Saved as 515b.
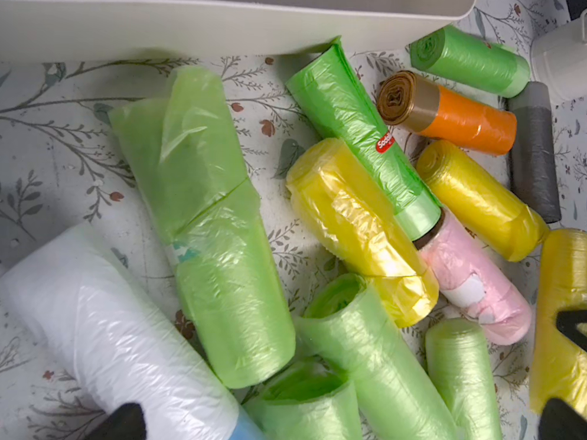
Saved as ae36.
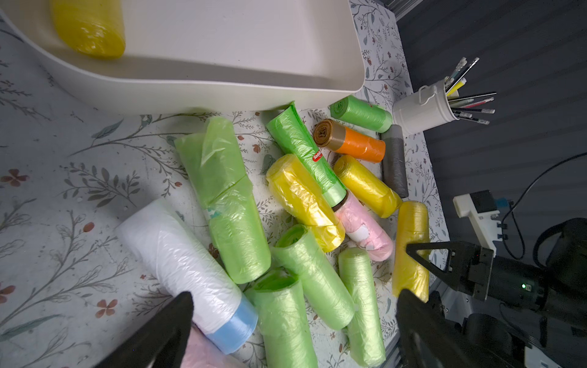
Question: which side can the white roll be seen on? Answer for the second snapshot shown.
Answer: left

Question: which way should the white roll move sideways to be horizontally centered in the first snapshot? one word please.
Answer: right

